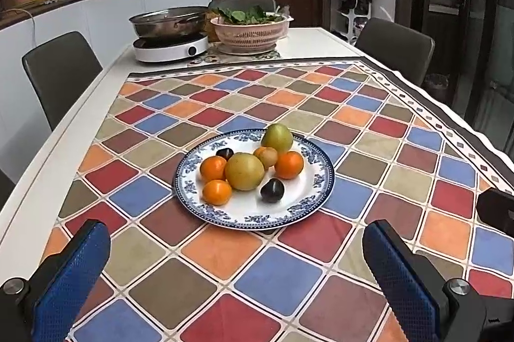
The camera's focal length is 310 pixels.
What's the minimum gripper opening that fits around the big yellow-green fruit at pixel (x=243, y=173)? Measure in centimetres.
The big yellow-green fruit at pixel (x=243, y=173): about 4.8 centimetres.
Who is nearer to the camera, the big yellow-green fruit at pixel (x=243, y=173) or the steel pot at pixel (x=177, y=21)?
Should be the big yellow-green fruit.
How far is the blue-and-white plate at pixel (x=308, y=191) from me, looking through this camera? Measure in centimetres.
About 38.7 centimetres.
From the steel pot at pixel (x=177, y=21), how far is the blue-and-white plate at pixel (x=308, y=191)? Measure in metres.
Just about 0.668 metres.
